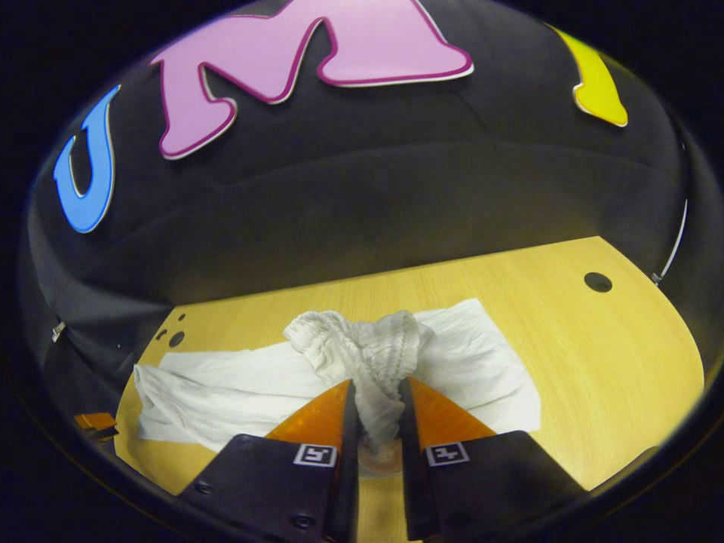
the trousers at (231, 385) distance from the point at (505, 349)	0.350 m
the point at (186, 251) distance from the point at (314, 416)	0.399 m
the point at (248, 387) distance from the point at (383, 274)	0.283 m
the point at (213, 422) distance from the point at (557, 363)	0.429 m
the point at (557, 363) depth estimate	0.185 m
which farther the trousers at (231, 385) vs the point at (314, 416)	the trousers at (231, 385)
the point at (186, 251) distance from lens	0.344 m
